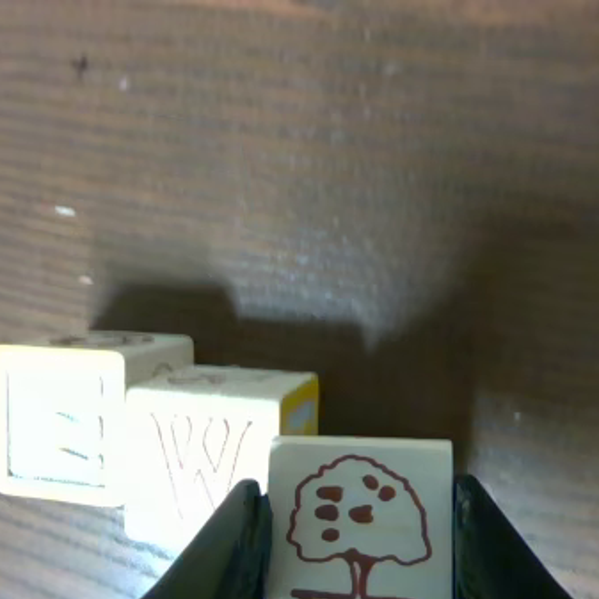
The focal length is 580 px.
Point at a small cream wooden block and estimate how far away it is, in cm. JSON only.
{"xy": [359, 489], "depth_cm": 8.7}
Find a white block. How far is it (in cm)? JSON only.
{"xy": [208, 411], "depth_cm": 10.5}
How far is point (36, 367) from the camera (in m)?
0.113
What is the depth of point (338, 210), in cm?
12.9
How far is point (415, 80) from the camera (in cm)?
12.4
